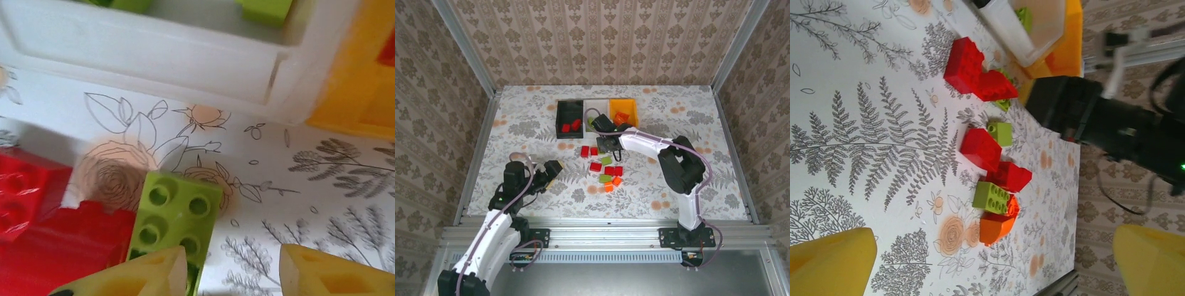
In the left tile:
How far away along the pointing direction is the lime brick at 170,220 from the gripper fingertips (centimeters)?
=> 2.0
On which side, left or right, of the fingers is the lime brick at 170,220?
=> left
